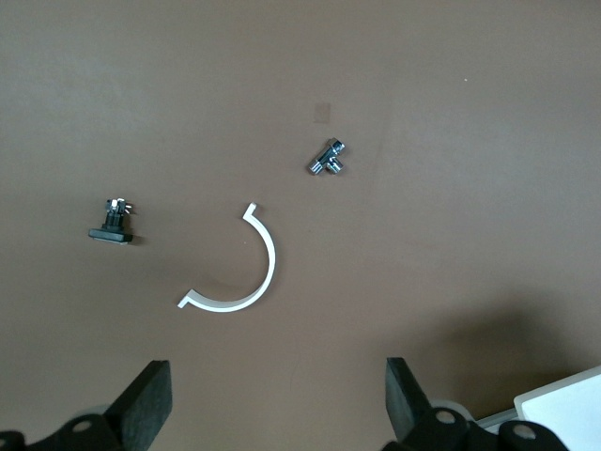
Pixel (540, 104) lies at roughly 21 in from the camera.
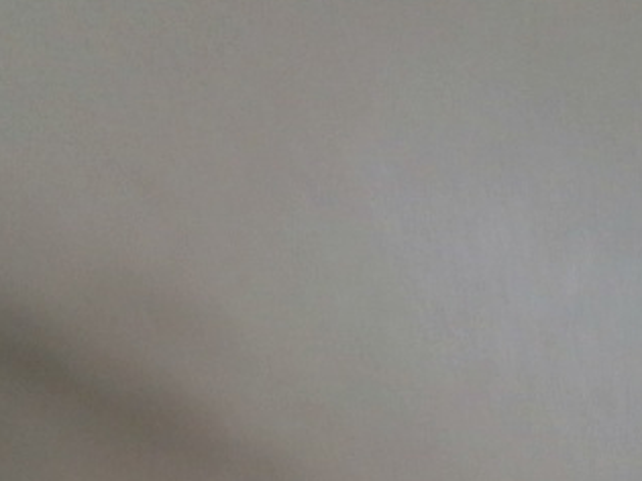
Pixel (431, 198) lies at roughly 15 in from the camera.
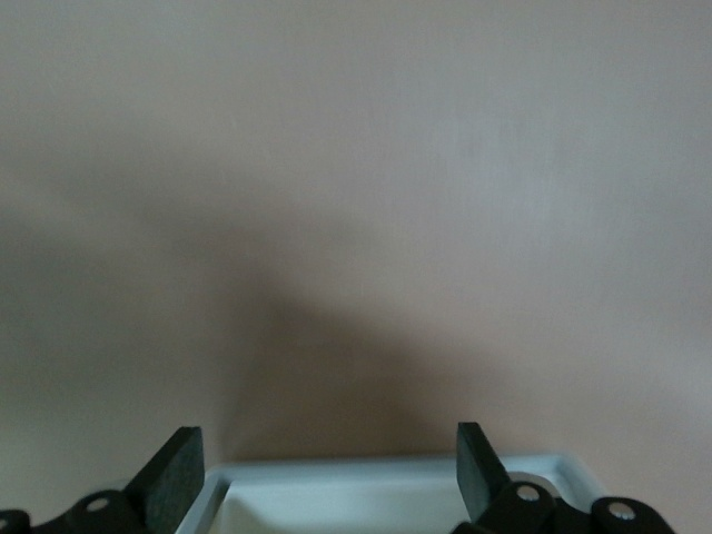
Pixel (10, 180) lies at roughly 12 in from the camera.
